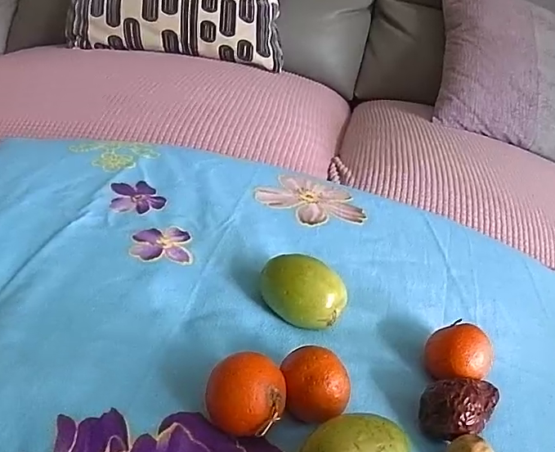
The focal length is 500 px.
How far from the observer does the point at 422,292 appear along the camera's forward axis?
0.326 metres

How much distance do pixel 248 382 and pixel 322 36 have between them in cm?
88.2

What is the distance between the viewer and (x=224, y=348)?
24.3 centimetres

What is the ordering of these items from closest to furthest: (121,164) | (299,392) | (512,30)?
(299,392), (121,164), (512,30)

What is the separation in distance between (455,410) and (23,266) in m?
0.245

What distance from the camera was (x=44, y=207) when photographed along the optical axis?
32.3 cm

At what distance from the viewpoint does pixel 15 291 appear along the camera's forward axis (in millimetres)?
246

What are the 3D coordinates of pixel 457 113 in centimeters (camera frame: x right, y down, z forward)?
(28.9, -19.7, 77.1)

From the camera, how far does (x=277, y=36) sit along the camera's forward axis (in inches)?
34.26

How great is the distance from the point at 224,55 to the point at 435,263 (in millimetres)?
596

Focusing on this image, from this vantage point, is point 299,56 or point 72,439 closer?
point 72,439

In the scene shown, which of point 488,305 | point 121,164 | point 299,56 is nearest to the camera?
point 488,305

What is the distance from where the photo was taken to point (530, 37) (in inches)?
30.88

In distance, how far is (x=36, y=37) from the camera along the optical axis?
100.4 cm

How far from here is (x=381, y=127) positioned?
737 millimetres

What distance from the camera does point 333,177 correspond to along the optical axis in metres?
0.562

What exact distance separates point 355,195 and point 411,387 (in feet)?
0.687

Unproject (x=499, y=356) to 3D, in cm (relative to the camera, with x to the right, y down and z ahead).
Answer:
(14.2, 7.1, 28.9)

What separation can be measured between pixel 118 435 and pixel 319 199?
0.268 meters

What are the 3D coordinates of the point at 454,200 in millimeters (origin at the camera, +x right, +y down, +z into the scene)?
(188, -37, 518)

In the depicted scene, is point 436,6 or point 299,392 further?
point 436,6

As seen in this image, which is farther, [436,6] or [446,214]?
[436,6]

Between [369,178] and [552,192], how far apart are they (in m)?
0.274
